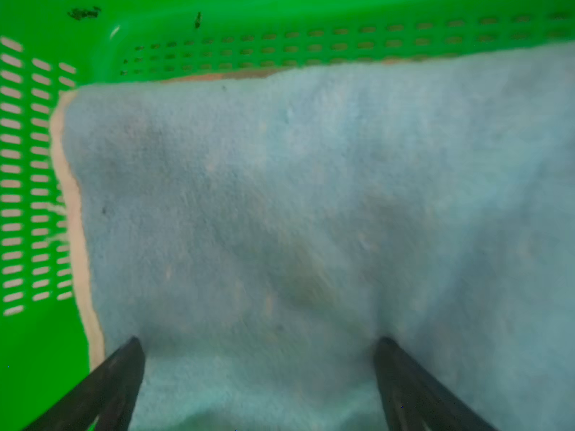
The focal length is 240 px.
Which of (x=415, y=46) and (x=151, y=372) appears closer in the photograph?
(x=151, y=372)

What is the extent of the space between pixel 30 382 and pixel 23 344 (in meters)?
0.020

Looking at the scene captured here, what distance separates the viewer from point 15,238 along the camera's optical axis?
0.373 feet

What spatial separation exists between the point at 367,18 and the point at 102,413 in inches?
6.75

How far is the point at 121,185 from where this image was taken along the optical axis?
0.079 metres

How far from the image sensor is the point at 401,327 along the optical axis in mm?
87

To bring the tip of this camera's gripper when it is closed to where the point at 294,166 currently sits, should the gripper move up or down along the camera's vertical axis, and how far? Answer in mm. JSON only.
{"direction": "up", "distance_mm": 65}

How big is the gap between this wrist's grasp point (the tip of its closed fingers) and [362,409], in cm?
4.2

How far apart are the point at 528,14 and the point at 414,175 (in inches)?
3.39

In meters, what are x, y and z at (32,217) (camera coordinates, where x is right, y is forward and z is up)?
(-0.145, 0.119, -0.001)

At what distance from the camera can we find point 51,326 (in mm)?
128

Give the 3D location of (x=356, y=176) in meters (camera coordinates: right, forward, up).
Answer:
(0.020, 0.077, 0.011)

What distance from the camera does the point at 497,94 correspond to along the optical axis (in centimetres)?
7.7

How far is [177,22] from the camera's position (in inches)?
4.87

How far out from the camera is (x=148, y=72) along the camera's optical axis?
5.06 inches

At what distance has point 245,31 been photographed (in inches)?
4.70

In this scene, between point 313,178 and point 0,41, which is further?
point 0,41

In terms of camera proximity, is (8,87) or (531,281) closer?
(531,281)

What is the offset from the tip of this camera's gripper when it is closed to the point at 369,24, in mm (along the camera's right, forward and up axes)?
(49, 19, 130)

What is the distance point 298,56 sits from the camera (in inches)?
4.62

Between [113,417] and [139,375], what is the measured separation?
0.046ft

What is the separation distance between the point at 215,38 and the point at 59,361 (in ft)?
0.617

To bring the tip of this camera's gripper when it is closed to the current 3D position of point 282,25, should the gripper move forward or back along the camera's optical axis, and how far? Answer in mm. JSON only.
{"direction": "forward", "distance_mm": 23}

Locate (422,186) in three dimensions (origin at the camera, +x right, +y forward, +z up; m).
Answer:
(0.039, 0.077, 0.008)

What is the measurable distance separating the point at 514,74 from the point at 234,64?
0.107 metres
